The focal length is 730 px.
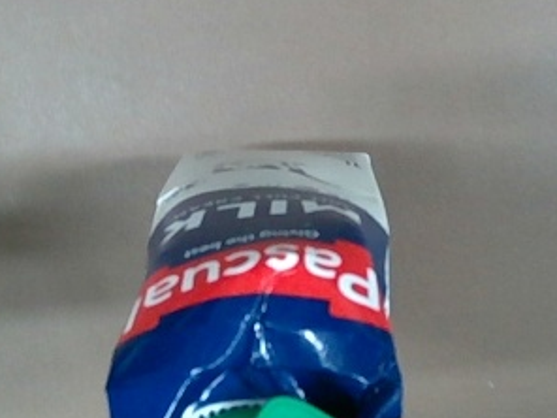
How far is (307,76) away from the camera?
1.144 ft

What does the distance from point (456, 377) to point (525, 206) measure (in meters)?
0.093

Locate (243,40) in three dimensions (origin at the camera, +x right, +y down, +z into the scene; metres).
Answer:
(-0.017, -0.081, 0.347)

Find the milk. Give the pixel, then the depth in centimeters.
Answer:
(264, 285), 13.0 centimeters

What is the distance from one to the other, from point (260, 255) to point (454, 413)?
266mm

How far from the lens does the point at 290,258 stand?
0.139 m

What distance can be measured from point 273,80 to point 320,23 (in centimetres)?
3.5

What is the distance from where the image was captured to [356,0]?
343 millimetres

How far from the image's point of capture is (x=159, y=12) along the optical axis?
0.347 meters

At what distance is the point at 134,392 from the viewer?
4.73 inches

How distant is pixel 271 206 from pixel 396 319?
216mm

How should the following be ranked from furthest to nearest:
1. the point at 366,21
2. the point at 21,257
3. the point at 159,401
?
the point at 21,257
the point at 366,21
the point at 159,401

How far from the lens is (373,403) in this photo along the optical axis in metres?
0.123

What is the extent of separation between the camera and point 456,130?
35.0 cm

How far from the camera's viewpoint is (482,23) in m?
0.342

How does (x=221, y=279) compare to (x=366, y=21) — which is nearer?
(x=221, y=279)

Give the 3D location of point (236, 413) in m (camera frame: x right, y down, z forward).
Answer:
(-0.007, 0.032, 0.118)

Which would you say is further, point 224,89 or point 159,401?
point 224,89
